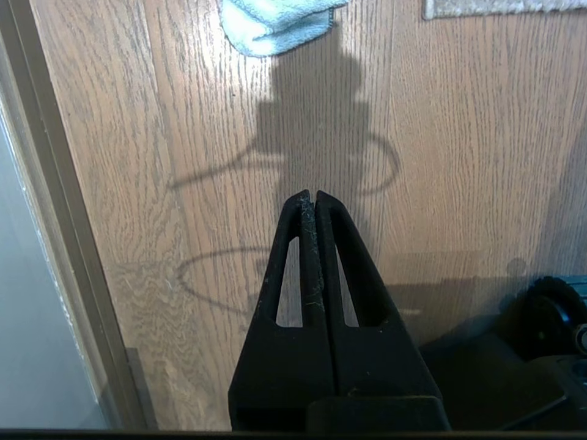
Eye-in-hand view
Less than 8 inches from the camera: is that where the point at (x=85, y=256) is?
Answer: Nope
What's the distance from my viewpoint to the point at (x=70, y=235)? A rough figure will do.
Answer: Around 18 inches
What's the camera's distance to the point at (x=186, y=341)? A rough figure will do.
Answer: Around 23 inches
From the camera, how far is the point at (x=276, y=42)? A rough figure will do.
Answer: Around 16 inches
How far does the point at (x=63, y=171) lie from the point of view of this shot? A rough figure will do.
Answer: Around 17 inches
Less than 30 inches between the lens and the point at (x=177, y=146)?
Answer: Yep
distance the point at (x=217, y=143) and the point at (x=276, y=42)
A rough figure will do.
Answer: Around 5 inches
